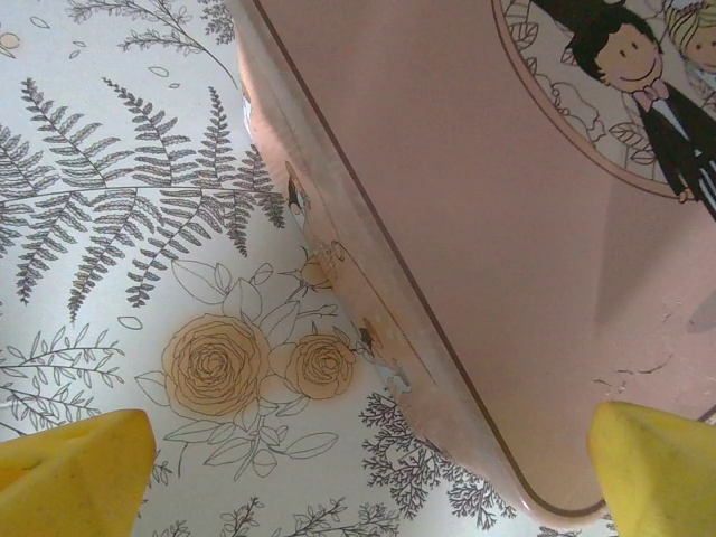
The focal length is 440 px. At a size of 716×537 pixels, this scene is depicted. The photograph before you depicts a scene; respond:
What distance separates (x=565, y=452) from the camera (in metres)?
0.10

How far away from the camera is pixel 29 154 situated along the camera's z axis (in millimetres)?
172

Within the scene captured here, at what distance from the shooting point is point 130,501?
0.09 meters

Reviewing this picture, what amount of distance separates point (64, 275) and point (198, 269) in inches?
1.93

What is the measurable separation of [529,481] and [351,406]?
0.09 meters

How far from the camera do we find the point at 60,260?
166 mm

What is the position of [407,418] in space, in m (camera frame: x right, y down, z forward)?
(0.018, 0.059, 0.173)

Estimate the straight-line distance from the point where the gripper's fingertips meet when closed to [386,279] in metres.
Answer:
0.04

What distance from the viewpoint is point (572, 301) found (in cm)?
10.9

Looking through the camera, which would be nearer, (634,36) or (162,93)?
(634,36)

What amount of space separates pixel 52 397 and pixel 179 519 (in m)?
0.06

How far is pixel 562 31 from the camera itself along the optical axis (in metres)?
0.13

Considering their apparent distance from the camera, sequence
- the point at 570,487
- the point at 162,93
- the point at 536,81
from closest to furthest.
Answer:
1. the point at 570,487
2. the point at 536,81
3. the point at 162,93

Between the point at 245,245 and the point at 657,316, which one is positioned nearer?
the point at 657,316

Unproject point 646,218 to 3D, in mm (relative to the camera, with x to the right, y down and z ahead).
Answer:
(79, -14, 119)

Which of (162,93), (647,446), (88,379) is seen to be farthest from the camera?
(162,93)

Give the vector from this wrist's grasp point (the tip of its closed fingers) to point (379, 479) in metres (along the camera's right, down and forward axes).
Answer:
(0.005, 0.049, 0.078)

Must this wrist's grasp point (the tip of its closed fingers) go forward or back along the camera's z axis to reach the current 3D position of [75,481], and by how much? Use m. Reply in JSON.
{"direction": "back", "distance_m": 0.022}

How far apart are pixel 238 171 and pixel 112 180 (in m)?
0.05

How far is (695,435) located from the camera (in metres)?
0.07

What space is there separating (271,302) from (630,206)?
0.13 m

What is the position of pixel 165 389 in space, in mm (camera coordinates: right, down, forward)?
(-74, 46, 164)

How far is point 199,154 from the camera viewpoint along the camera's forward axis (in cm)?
18.6

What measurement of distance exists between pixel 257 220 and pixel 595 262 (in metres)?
0.13

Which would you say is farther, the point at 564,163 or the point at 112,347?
the point at 112,347

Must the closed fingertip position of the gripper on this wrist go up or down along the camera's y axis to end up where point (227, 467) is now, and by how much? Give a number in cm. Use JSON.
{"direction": "down", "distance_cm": 4.0}

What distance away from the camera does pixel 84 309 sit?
0.538ft
